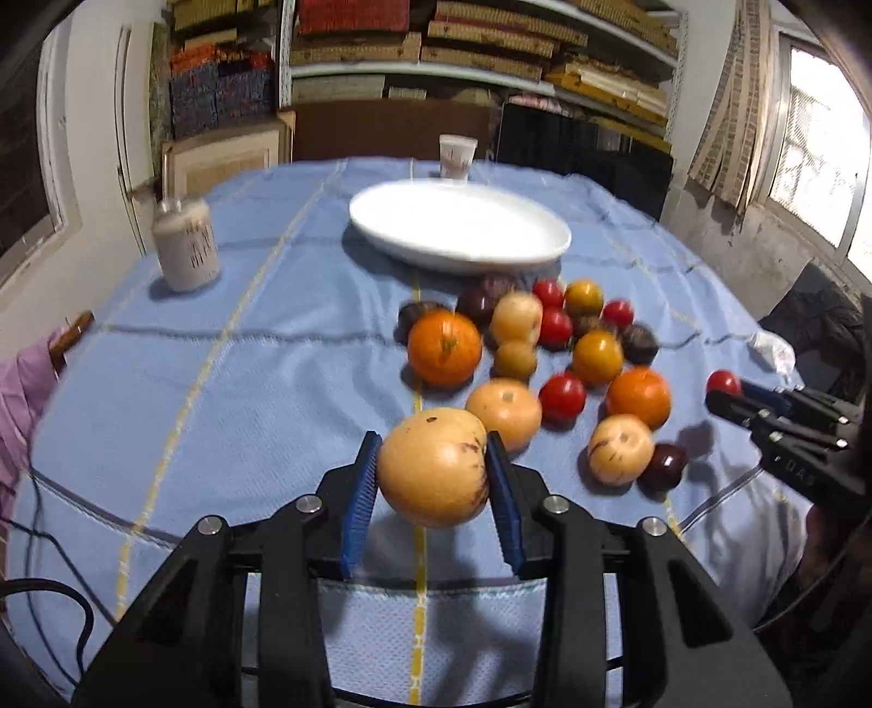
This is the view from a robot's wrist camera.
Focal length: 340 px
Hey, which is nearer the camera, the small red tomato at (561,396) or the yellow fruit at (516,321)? small red tomato
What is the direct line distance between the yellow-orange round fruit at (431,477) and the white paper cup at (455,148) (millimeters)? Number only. 601
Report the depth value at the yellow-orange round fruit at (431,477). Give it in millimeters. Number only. 93
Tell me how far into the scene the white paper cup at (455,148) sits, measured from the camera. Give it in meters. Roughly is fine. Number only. 0.52
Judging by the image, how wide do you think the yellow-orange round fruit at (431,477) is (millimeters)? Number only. 34
